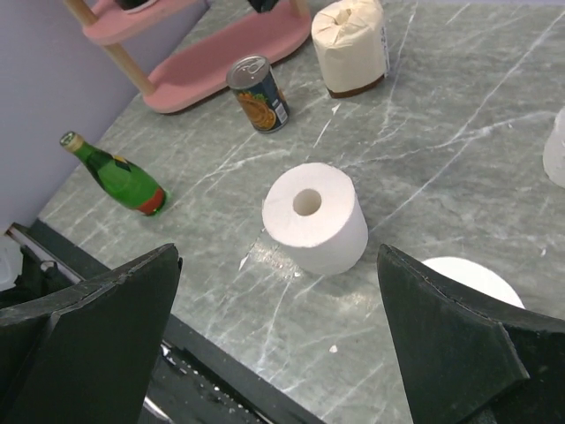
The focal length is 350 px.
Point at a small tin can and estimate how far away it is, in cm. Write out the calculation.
Position in the image: (250, 79)
Opposite edges: (241, 59), (276, 130)
Apparent size = sqrt((276 - 241)^2 + (130 - 59)^2) = 79 px
True size: about 12.6 cm
Distance = focal length * true size / apparent size = 350 * 12.6 / 79 = 55.8 cm
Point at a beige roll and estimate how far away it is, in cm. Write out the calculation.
Position in the image: (348, 28)
Opposite edges: (316, 51), (385, 43)
Apparent size = sqrt((385 - 316)^2 + (51 - 43)^2) = 69 px
True size: about 10.7 cm
Distance = focal length * true size / apparent size = 350 * 10.7 / 69 = 54.3 cm
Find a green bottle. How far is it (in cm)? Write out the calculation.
Position in the image: (122, 178)
Opposite edges: (61, 139), (162, 206)
Apparent size = sqrt((162 - 61)^2 + (206 - 139)^2) = 121 px
True size: about 18.4 cm
Distance = focal length * true size / apparent size = 350 * 18.4 / 121 = 53.2 cm
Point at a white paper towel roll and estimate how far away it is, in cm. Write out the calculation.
Position in the image: (312, 214)
Opposite edges: (295, 166), (332, 273)
Apparent size = sqrt((332 - 295)^2 + (273 - 166)^2) = 113 px
True size: about 14.3 cm
Distance = focal length * true size / apparent size = 350 * 14.3 / 113 = 44.3 cm
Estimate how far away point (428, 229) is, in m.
0.45
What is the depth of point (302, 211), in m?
0.41
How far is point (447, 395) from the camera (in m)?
0.08
